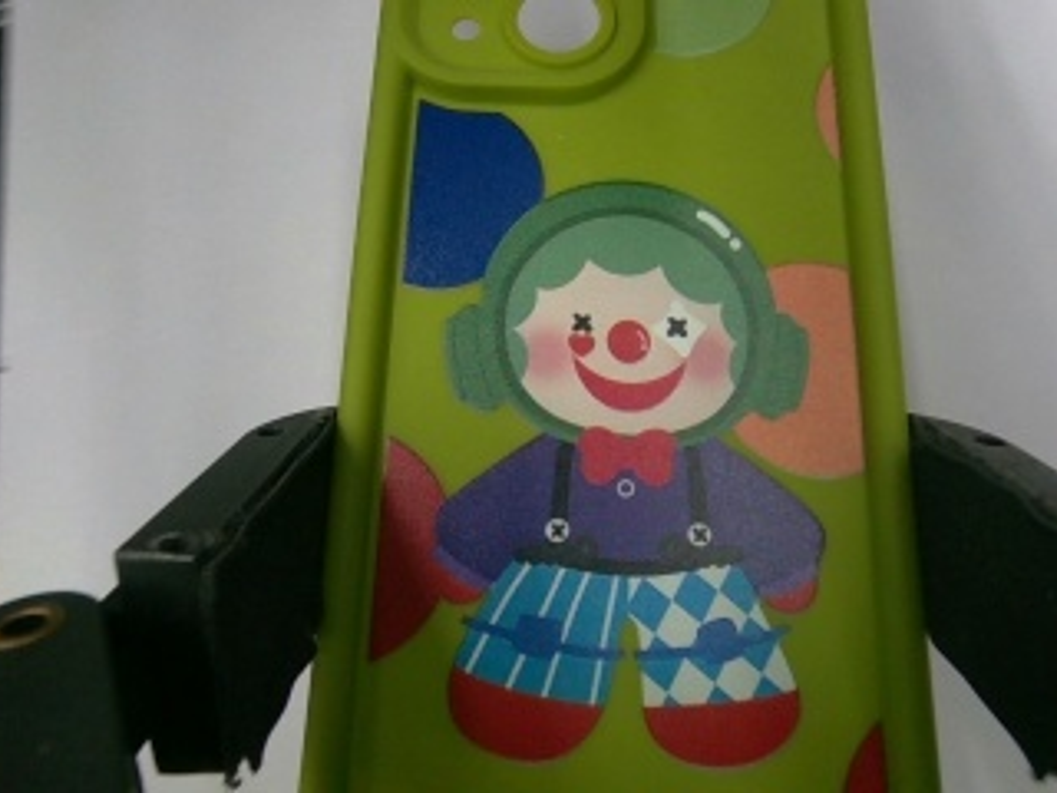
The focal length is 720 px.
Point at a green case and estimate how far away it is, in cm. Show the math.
Location: (625, 586)
Edges: (341, 396), (900, 396)
Size in the image = 900 - 341 = 559 px
Real size ≈ 6.3 cm
Depth = focal length × real size / size in the image = 720 × 6.3 / 559 = 8.1 cm
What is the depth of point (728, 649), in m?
0.074
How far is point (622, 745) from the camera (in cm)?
7.2
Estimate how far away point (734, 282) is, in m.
0.086
